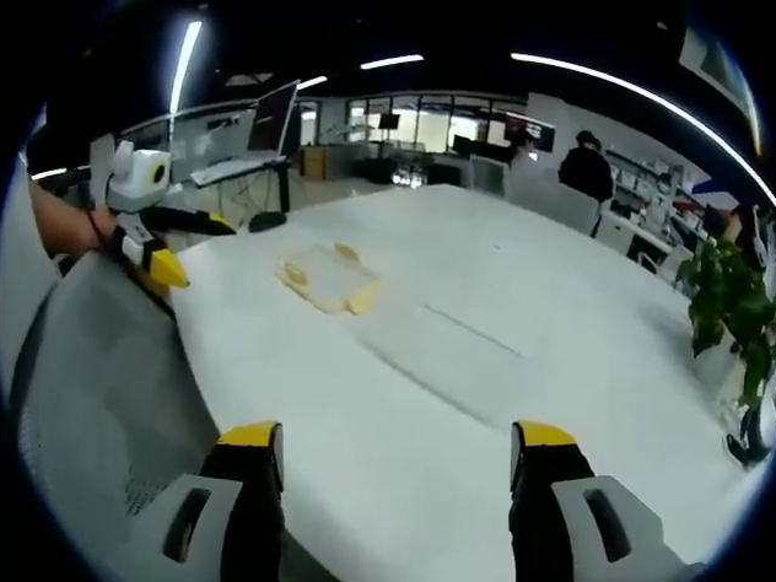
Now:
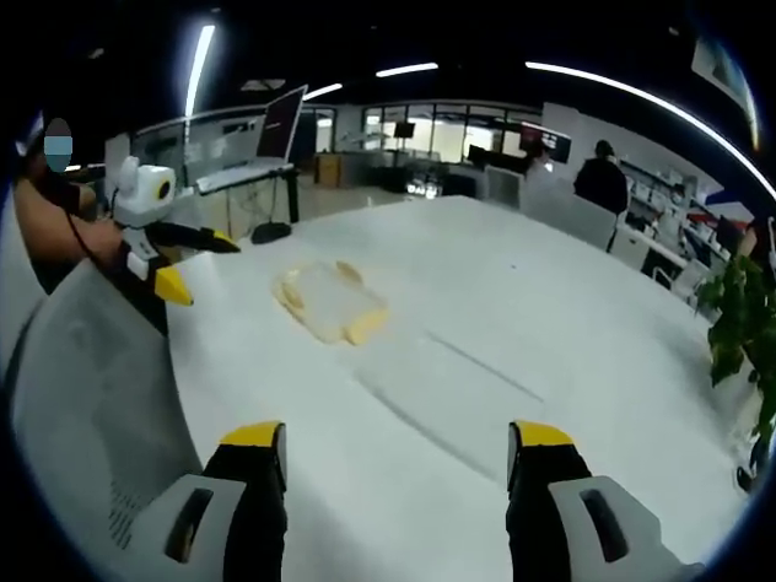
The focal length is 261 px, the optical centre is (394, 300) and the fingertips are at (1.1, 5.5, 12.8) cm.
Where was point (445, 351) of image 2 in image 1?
[440, 320]
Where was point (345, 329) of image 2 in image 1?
[346, 301]
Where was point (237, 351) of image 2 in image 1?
[245, 325]
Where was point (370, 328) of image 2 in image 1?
[370, 300]
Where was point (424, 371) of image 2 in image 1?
[421, 335]
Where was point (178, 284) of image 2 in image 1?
[174, 266]
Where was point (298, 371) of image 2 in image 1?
[305, 338]
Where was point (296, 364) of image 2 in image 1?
[303, 332]
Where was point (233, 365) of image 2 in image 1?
[242, 338]
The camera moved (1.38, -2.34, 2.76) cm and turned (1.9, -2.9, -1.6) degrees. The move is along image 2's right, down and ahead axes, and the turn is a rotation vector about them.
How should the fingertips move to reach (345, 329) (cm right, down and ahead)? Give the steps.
In image 1: (346, 301)
Lens distortion: small
Without the rotation = (346, 301) rotated by (-1.9, 2.9, 1.6) degrees = (359, 308)
Parallax in y = 308 - 329 = -21 px
Pixels from centre = 308 - 300 = 8 px
Depth = (focal length * move down - pixels from centre * move ahead) / parallax = (261 * (-2.34) - 8 * 2.76) / (-21) = (-610.74 - 22.08) / (-21) = -632.82 / (-21) = 30.1 cm
Right of the camera = (x - centre x) * depth / focal length = (345 - 394) * 30.1 / 261 = -5.7 cm
Down from the camera = (y - centre y) * depth / focal length = (329 - 300) * 30.1 / 261 = 3.3 cm
Offset = (right, down, depth) - fingertips = (-5.7, 3.3, 30.1) - (1.1, 5.5, 12.8) = (-6.8, -2.2, 17.3) cm
Would the fingertips close on that exact spot? no
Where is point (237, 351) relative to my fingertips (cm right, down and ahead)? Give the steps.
In image 1: (245, 325)
Lens distortion: too large to triangulate
Depth: about 26.1 cm
Right of the camera: about -18.3 cm
Down from the camera: about 6.0 cm
Offset = (right, down, depth) - fingertips = (-18.3, 6.0, 26.1) - (1.1, 5.5, 12.8) = (-19.4, 0.5, 13.3) cm
Would the fingertips close on that exact spot? no
